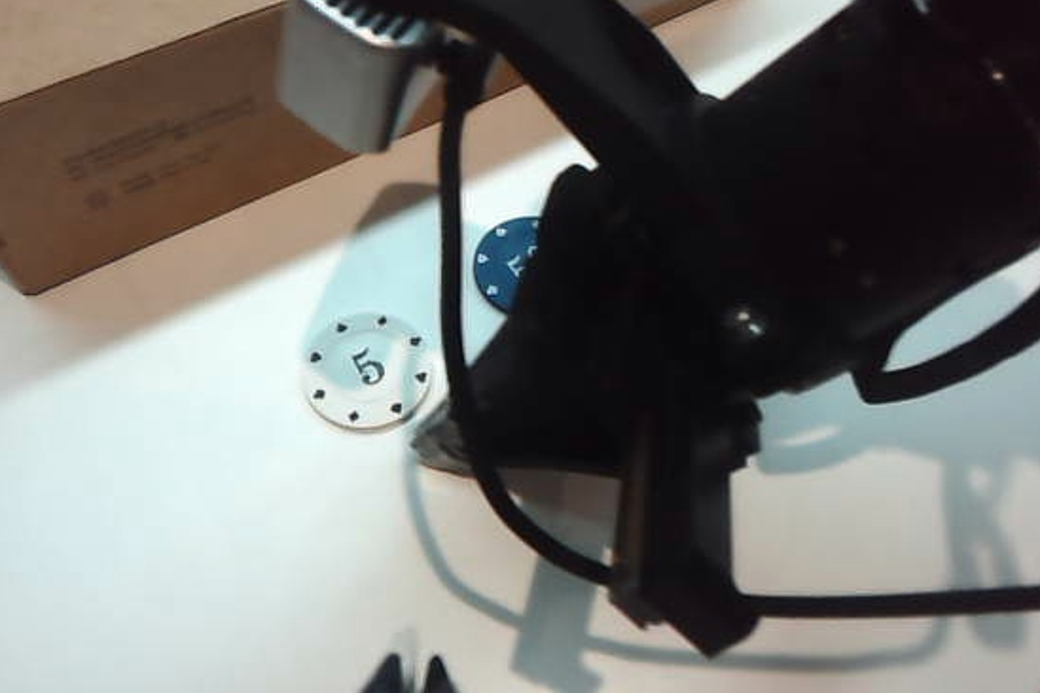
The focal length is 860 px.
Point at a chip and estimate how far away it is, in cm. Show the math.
Location: (366, 377)
Edges: (304, 372), (430, 372)
Size in pixels = 430 - 304 = 126 px
True size ≈ 3.7 cm
Distance from the camera = focal length × true size / size in pixels = 860 × 3.7 / 126 = 25.3 cm
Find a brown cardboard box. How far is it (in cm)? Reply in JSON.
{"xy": [74, 71], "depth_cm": 21.7}
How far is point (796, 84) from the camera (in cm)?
15.0
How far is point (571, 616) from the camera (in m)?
0.22
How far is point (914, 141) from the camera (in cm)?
13.9
